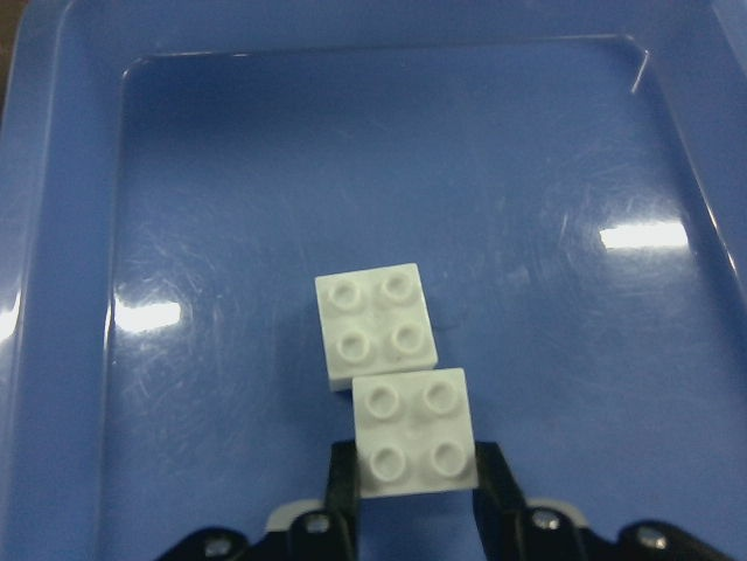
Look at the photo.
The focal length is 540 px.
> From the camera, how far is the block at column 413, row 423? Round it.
14 centimetres
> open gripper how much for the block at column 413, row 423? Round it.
3 centimetres
